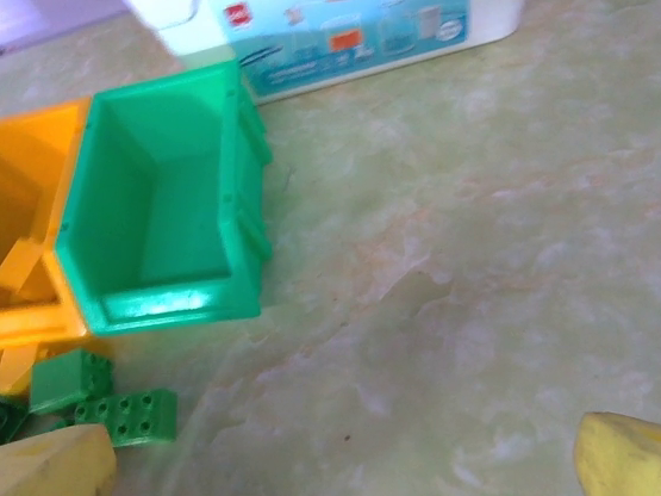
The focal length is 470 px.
You're trying to reach the green bin at [162, 247]. Move left or right?
Easy: left.

How far are you from the green brick at [142, 417]? Measure from the fingertips.
Something like 24.5 cm.

Measure the gap from the fingertips to the orange-yellow bin at [12, 165].
43.8 cm, roughly.

If the hand keeps moving straight where it points, how far until the fingertips are level with the green bin at [162, 247]?
27.2 cm along the approach axis.

